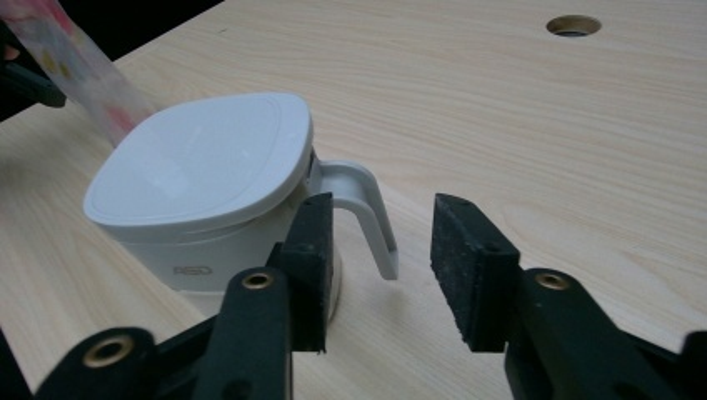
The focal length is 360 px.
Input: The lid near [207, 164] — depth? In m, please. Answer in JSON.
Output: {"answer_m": 0.138}
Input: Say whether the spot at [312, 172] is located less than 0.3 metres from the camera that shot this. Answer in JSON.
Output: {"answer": true}
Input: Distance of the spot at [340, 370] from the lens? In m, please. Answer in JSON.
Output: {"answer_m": 0.188}
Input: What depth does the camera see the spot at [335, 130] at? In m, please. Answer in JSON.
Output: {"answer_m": 0.324}
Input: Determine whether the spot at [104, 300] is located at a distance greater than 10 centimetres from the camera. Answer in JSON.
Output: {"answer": true}
